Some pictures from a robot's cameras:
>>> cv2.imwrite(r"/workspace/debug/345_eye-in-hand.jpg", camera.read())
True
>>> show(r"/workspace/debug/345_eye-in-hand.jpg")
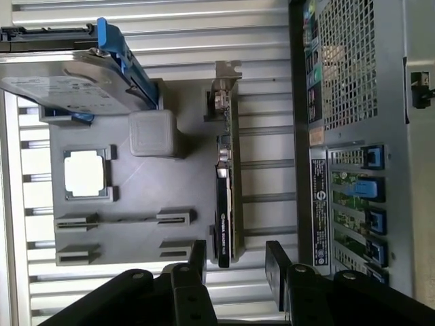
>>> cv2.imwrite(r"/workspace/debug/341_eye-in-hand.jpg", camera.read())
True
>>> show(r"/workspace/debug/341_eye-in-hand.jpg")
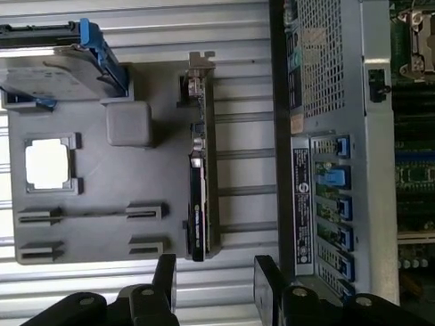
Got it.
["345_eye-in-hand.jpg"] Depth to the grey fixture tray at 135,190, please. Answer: 30.6 cm
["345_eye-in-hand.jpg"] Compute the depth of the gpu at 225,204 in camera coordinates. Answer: 23.4 cm
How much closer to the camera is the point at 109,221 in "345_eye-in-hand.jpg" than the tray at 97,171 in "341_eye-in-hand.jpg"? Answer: 5.4 cm
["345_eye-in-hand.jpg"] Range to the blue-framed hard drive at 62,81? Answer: 19.1 cm
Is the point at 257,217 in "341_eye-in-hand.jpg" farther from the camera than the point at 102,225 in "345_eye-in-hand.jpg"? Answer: Yes
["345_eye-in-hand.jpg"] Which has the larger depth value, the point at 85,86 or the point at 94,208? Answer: The point at 94,208
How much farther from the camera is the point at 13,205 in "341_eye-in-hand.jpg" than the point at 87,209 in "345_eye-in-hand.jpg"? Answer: 4.9 cm
